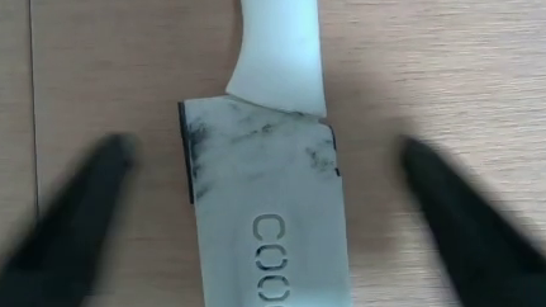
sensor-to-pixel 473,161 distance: 150 mm.
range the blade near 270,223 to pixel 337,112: 47 mm.
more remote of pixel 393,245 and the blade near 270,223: Pixel 393,245.
